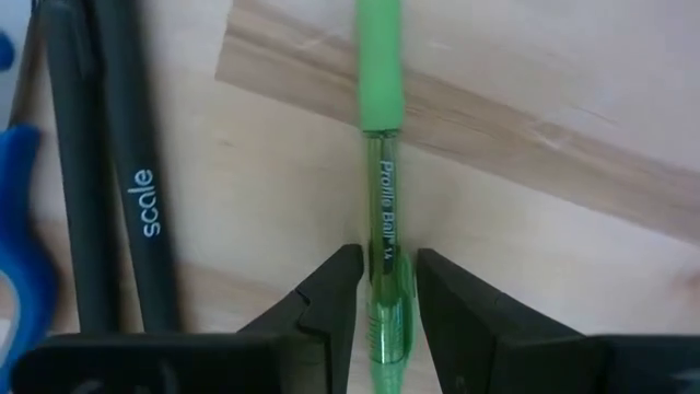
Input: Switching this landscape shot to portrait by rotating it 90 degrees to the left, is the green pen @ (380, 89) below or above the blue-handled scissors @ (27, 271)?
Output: above
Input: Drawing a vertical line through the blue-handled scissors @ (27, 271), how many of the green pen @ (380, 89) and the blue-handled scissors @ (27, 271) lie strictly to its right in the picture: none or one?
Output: one
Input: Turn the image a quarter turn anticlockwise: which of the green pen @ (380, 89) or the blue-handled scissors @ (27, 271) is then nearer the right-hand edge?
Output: the blue-handled scissors
